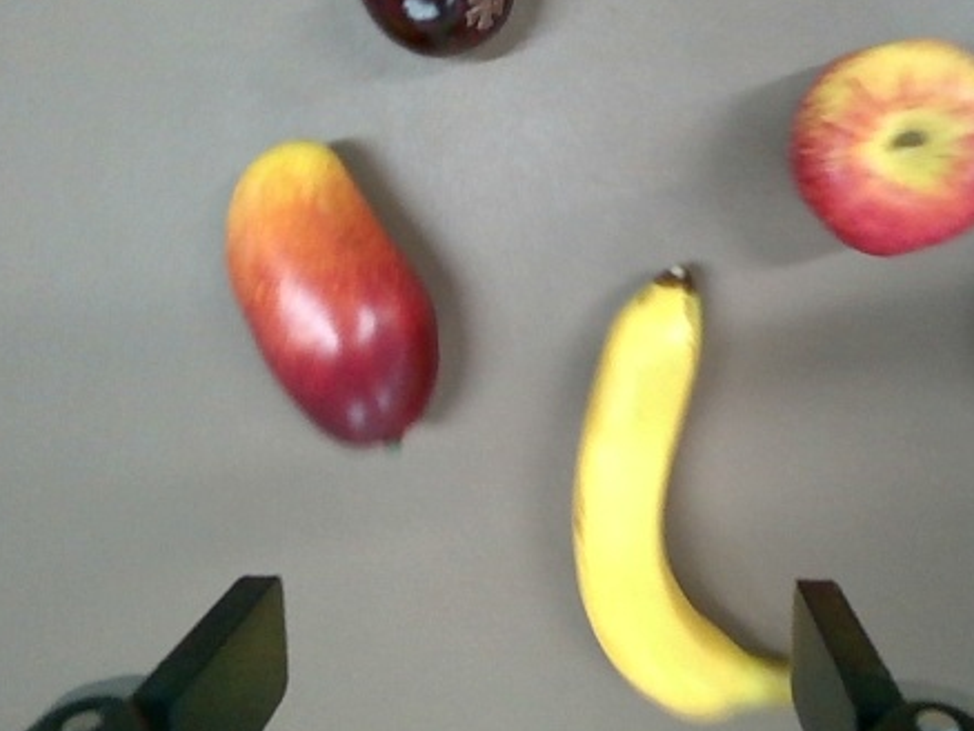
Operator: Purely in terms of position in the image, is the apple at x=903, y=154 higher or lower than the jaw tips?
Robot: In the image, the apple at x=903, y=154 appears higher than the jaw tips.
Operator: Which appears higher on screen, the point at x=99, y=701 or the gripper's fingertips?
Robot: The gripper's fingertips are higher in the picture.
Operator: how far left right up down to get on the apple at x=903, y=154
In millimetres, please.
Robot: About 110 millimetres to the right and 98 millimetres up.
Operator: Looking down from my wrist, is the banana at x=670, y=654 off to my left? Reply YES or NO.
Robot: NO
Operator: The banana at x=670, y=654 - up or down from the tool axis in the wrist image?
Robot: Down, in the image.
